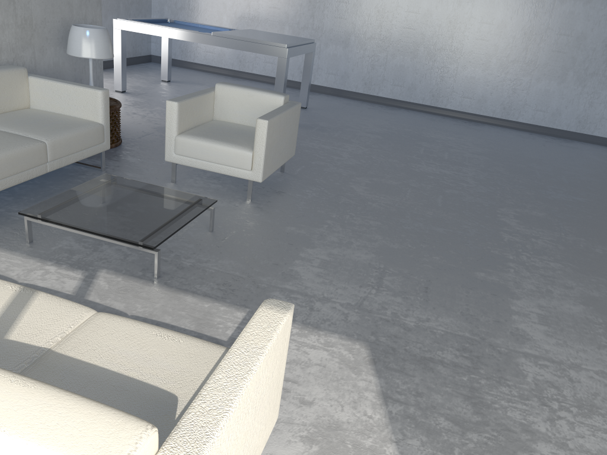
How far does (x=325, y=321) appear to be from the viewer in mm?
2481

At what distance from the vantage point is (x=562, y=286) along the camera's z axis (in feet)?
10.3

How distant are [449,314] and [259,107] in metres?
2.22

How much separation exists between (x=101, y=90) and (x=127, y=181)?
83cm

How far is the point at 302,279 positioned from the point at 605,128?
6.18m

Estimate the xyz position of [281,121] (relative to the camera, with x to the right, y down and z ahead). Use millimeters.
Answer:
(-155, -757, 3759)

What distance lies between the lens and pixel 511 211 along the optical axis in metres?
4.25

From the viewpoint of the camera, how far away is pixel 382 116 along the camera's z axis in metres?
7.06

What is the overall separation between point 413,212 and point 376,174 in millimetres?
835

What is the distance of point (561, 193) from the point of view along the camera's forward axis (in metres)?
4.90

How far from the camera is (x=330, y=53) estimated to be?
777 centimetres

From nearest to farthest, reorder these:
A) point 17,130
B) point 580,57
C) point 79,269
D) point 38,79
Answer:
point 79,269
point 17,130
point 38,79
point 580,57

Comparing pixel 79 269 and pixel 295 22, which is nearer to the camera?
pixel 79 269

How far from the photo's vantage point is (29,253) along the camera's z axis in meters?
2.69

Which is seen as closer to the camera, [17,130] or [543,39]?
[17,130]

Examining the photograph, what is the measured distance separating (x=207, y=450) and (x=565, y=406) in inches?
68.3

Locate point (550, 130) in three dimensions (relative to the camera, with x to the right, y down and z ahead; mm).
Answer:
(3450, -1351, 7328)

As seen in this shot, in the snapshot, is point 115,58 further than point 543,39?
No

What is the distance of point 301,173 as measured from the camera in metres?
4.43

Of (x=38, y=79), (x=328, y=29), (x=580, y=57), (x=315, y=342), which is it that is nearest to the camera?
(x=315, y=342)

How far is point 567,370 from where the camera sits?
7.82ft

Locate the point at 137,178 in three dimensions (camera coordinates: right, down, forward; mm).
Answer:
(-1211, -356, 3828)

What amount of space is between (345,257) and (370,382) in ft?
3.56
